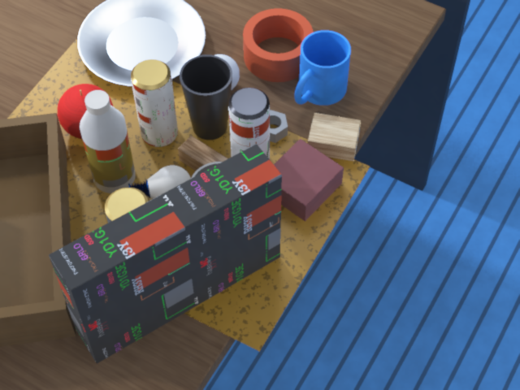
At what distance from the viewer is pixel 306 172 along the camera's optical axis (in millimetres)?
1320

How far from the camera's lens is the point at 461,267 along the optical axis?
1.982 metres

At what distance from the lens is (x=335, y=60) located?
144.6cm

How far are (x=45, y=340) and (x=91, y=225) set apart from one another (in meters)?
0.174

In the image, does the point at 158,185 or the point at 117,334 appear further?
the point at 158,185

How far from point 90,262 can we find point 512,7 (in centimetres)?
161.7

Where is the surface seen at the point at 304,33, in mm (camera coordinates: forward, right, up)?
(1449, 65, 238)

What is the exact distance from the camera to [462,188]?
2.088 metres

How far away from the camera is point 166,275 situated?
1.151m

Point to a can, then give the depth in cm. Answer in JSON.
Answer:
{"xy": [154, 102], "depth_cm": 130.7}

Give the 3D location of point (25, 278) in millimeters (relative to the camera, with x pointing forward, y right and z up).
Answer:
(1275, -304, -108)

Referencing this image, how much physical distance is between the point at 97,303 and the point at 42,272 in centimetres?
20.3

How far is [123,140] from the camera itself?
1276 millimetres

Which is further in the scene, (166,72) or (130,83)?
(130,83)

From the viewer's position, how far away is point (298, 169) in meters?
1.324

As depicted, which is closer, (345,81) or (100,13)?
(345,81)

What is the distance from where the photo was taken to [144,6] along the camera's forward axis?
5.023 feet

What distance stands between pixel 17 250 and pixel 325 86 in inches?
19.00
